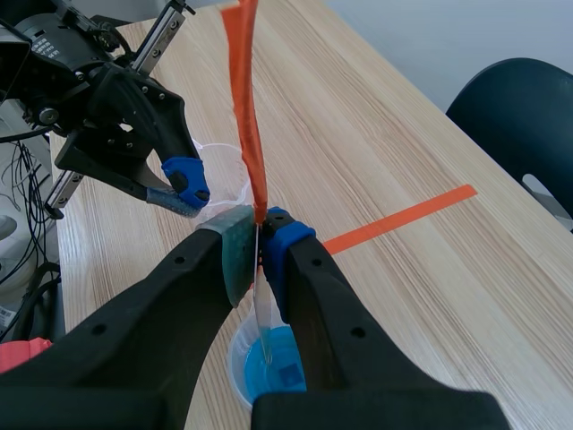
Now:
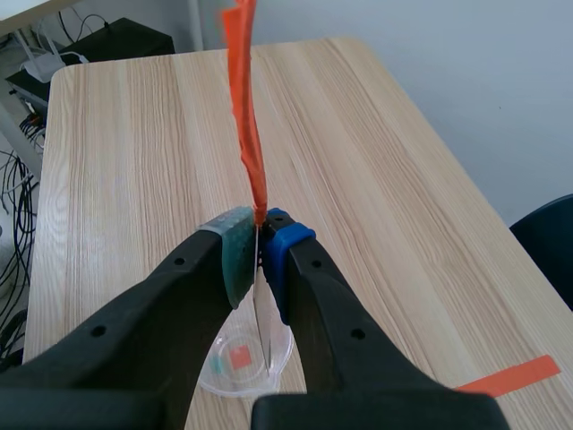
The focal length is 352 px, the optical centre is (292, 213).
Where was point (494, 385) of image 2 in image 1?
[425, 208]
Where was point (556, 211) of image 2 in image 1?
[474, 87]
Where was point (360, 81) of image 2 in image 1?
[306, 18]
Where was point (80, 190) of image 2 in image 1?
hidden
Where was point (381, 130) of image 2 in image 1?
[327, 51]
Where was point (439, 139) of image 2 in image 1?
[376, 51]
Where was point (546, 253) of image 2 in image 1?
[473, 124]
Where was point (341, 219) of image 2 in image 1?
[296, 117]
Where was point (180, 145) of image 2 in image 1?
hidden
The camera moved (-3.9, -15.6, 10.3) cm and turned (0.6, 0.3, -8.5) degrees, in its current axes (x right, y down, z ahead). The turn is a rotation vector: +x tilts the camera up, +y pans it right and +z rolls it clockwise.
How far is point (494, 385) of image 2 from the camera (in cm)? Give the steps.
Same point in image 1: (425, 208)
Lens distortion: small
Without the rotation = (425, 208) rotated by (-0.6, -0.3, 8.5) degrees = (422, 231)
Shift in y = 231 - 385 = -154 px
Pixels from centre = 231 - 213 = 18 px
Depth = (focal length * move down - pixels from centre * move ahead) / shift = (352 * (-15.6) - 18 * 10.3) / (-154) = (-5491.2 - 185.4) / (-154) = -5676.6 / (-154) = 36.9 cm
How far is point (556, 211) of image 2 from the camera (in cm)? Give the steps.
Same point in image 1: (474, 87)
Lens distortion: small
Without the rotation = (474, 87) rotated by (-0.6, -0.3, 8.5) degrees = (487, 119)
Shift in y = 119 - 211 = -92 px
Pixels from centre = 119 - 213 = -94 px
Depth = (focal length * move down - pixels from centre * move ahead) / shift = (352 * (-15.6) - (-94) * 10.3) / (-92) = (-5491.2 - (-968.2)) / (-92) = -4523 / (-92) = 49.2 cm
